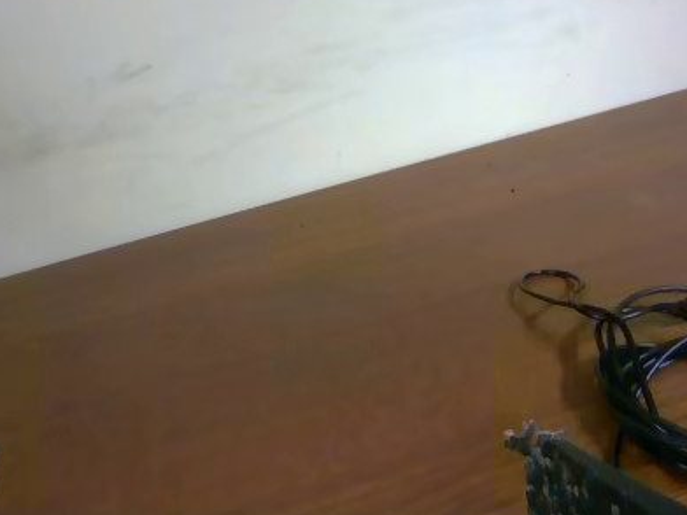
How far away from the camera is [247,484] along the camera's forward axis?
304mm

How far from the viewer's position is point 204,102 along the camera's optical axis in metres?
0.57

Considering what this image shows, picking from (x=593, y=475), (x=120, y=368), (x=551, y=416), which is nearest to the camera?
(x=593, y=475)

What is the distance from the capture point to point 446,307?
1.358ft

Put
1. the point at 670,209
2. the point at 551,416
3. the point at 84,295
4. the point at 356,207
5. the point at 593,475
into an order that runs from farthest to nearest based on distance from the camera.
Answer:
the point at 356,207 → the point at 84,295 → the point at 670,209 → the point at 551,416 → the point at 593,475

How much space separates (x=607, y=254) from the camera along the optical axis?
1.439 ft

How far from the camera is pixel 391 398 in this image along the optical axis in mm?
345

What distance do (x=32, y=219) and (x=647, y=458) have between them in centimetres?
57.1

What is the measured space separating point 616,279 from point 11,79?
21.38 inches

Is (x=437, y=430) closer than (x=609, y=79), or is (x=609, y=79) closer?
(x=437, y=430)

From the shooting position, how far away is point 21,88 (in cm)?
51.5

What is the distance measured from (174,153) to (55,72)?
137 millimetres

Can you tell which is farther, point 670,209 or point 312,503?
point 670,209

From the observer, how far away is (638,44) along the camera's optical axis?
2.158ft

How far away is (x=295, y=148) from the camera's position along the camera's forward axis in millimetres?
611

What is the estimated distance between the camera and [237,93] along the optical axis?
57.1 cm

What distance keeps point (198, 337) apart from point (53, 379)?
11.7 cm

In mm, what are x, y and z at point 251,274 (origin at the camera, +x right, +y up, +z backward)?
(-83, -15, -502)

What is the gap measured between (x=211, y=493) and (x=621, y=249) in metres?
0.34

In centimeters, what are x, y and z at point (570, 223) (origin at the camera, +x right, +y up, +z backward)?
(18.1, 2.8, -48.6)

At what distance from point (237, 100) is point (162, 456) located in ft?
1.22

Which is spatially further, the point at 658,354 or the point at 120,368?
the point at 120,368

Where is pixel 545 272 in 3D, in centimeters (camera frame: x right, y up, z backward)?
(14.4, -1.1, -43.0)
